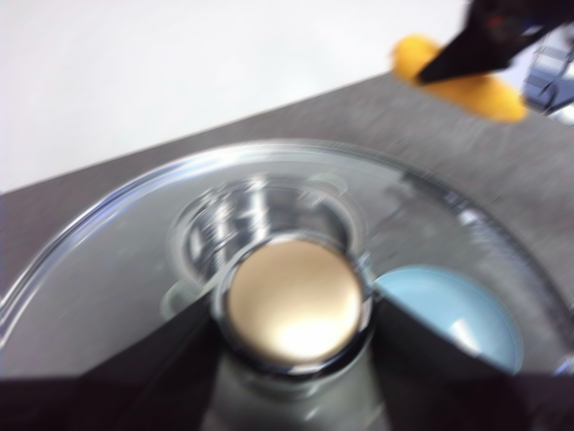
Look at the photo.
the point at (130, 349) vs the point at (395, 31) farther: the point at (395, 31)
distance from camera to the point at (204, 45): 832 mm
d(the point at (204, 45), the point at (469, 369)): 868 mm
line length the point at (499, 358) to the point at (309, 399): 468 mm
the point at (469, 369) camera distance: 80 mm
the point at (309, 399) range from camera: 115 mm
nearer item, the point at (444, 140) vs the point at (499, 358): the point at (499, 358)
